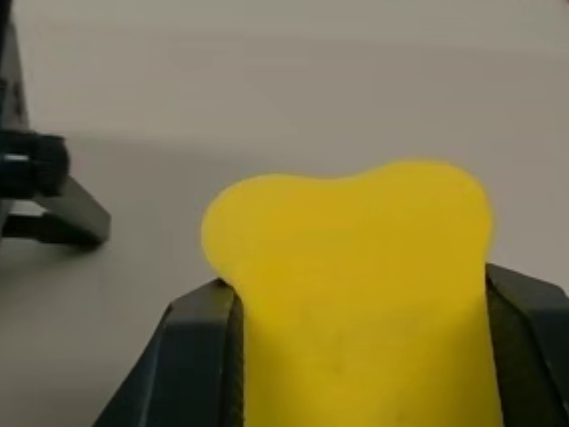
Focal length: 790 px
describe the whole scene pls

A flat yellow piece shaped a bit like a bread slice is between two black gripper jaws at the bottom of the view. Behind it is a plain grey-beige surface with soft shading. Part of a dark object with a black knob-like piece and an angled foot shows at the left edge.

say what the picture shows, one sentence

A yellow object with a rounded, two-lobed top sits between two dark gripper jaws, in front of a plain greyish surface.

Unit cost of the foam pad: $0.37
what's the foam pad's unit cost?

$0.37 each

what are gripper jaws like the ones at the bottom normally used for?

They're used to grasp and hold objects.

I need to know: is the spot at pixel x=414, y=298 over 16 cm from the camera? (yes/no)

no

